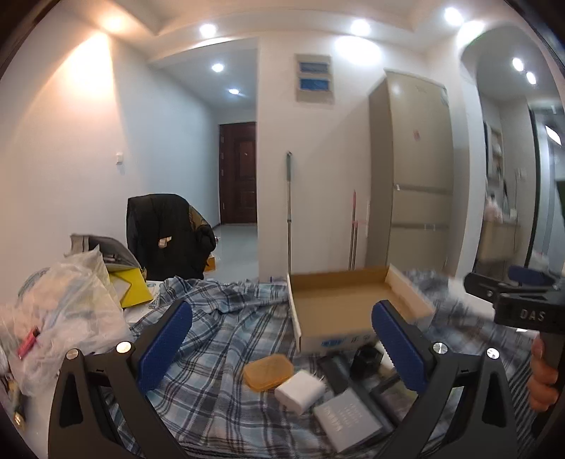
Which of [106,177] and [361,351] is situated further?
[106,177]

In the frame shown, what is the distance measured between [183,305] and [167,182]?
109.97 inches

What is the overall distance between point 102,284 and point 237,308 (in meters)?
0.267

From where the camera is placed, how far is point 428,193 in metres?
1.195

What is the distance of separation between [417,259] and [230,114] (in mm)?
4271

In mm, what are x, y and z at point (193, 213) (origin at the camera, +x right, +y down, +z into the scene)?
(-624, -175, 1437)

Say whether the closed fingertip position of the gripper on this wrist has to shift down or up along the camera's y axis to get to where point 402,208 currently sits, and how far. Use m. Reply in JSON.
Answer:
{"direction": "up", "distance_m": 0.230}

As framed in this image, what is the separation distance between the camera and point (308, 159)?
5.460 ft

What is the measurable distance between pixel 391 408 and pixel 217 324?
0.302 m

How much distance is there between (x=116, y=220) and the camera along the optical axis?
59.84 inches

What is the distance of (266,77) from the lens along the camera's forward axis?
1488 mm

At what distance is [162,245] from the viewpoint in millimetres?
1311

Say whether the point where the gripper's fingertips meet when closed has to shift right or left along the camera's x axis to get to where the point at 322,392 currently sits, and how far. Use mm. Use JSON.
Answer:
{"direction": "right", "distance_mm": 47}

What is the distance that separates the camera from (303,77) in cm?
146.5

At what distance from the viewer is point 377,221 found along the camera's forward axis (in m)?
1.538

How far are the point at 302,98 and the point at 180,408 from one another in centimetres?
194.2

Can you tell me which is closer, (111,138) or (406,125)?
(406,125)

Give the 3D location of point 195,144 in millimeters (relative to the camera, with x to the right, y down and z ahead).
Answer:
(-1407, -1512, 3074)

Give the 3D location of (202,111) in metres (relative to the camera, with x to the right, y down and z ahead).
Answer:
(-1.400, -2.244, 3.172)

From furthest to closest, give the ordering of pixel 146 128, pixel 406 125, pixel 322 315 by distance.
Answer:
pixel 146 128, pixel 406 125, pixel 322 315

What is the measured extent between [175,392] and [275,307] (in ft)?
0.821

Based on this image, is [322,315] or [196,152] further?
[196,152]

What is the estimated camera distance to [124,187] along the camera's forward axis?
160.4 centimetres

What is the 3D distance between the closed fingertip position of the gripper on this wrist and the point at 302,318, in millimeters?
260

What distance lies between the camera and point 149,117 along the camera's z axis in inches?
70.38

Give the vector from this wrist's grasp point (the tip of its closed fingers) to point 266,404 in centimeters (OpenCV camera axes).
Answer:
(-1.8, 15.2, 6.2)

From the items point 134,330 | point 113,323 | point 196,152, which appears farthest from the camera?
point 196,152
